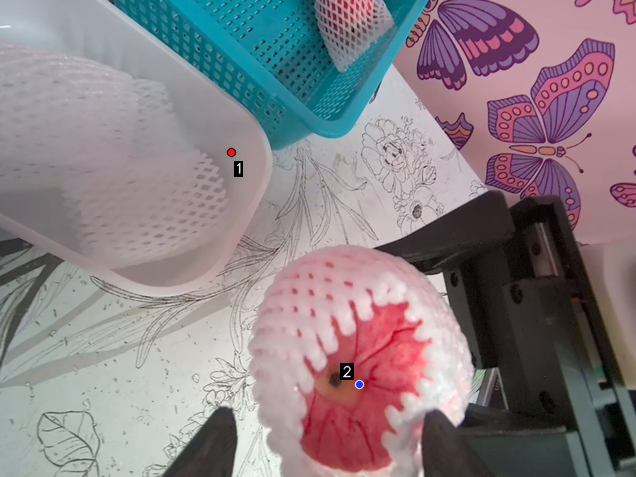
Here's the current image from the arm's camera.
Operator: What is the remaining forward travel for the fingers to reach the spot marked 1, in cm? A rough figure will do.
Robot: About 23 cm.
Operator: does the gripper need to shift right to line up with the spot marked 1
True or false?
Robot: false
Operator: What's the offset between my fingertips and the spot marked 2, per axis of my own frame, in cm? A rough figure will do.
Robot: Move 1 cm to the right, 1 cm up and 1 cm forward.
